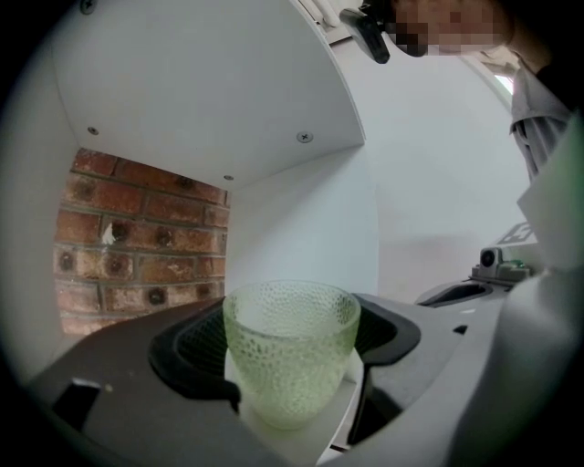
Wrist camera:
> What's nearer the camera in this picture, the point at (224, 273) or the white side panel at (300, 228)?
white side panel at (300, 228)
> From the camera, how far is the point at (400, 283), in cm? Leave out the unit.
32.2
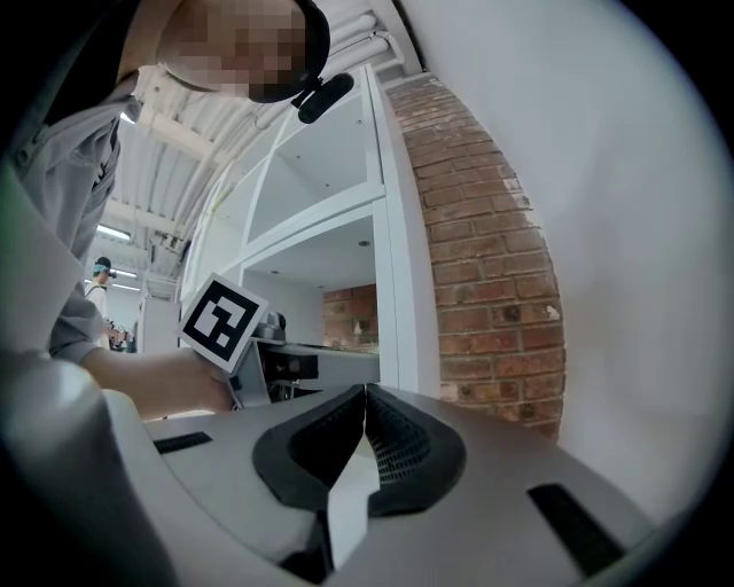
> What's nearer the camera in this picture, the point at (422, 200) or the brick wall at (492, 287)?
brick wall at (492, 287)
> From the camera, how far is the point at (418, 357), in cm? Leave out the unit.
12.3
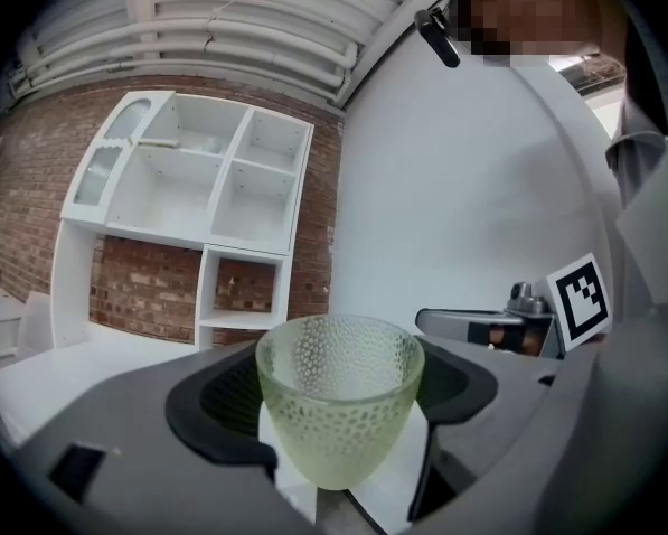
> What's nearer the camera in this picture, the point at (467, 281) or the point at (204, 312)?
point at (467, 281)
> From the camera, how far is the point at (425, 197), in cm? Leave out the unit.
46.4
